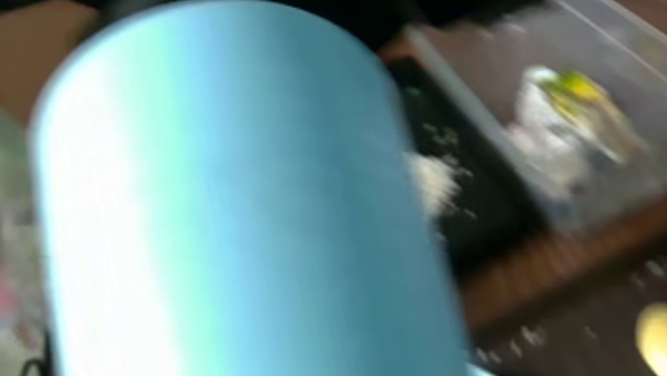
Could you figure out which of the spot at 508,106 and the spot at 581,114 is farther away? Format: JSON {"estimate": "spot at 508,106"}
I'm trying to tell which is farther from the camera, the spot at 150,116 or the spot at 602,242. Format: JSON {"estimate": "spot at 602,242"}
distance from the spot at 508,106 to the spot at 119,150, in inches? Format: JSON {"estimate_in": 21.5}
